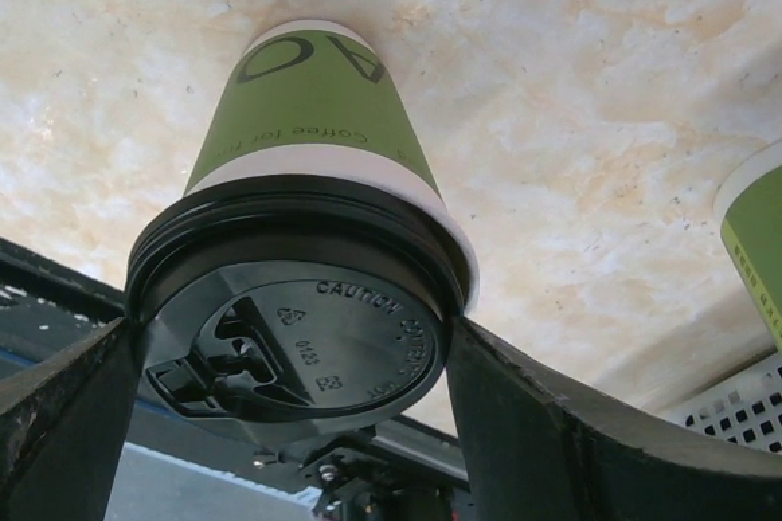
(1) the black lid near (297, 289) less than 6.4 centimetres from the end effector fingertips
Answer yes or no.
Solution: yes
